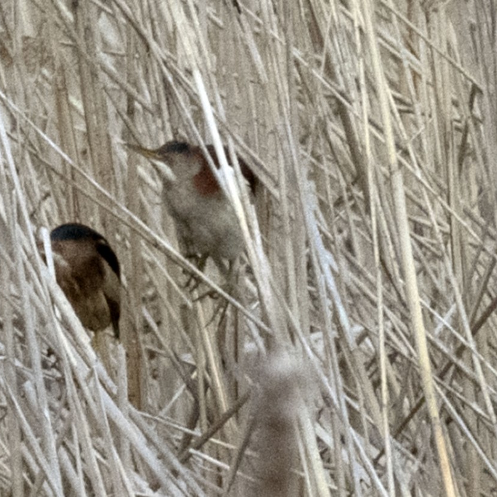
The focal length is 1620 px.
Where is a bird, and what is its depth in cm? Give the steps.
Pixel: (198, 200)
Edges: (169, 141), (230, 261)
Apparent size = √((230 − 169)² + (261 − 141)²) = 135 px
Real size ≈ 14.5 cm
Depth = focal length × real size ÷ apparent size = 1620 × 14.5 ÷ 135 = 174.0 cm
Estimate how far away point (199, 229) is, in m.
1.743
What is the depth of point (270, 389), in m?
0.779
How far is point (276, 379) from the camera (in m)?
0.782
